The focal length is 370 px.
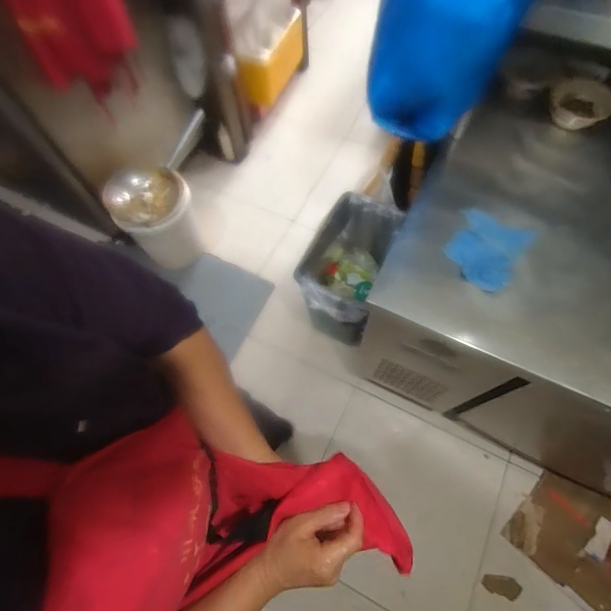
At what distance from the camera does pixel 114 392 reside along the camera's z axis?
0.874 ft

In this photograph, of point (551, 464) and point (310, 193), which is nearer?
point (551, 464)

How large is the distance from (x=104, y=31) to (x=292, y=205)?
3.123ft

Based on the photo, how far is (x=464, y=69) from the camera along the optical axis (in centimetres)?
67.3

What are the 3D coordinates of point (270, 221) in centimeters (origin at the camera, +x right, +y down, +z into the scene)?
(-15.1, -36.5, 161.6)

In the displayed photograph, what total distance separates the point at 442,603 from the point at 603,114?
57.08 inches

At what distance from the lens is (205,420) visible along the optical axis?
1.459 ft

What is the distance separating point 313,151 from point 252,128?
1.154 feet

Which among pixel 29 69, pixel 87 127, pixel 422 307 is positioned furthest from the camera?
pixel 87 127

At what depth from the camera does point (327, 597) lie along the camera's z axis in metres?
1.232

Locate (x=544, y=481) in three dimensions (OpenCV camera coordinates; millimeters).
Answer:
(825, 608, 1287)

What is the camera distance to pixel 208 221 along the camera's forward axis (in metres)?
1.591

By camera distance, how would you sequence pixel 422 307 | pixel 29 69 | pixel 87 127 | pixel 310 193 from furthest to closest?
pixel 310 193 → pixel 87 127 → pixel 29 69 → pixel 422 307

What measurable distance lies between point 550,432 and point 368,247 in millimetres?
841

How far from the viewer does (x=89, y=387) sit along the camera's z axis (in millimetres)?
246

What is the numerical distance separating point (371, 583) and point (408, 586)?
0.118m

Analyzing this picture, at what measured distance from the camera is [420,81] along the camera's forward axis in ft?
2.379

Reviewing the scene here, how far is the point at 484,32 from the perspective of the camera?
613 millimetres

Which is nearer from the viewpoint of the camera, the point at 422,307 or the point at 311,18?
the point at 422,307

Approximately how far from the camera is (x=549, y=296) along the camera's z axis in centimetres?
76.3

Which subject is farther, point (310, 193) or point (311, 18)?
point (311, 18)

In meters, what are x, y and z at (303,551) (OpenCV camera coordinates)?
(-0.002, 0.277, 0.420)

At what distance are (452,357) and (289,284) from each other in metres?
0.869
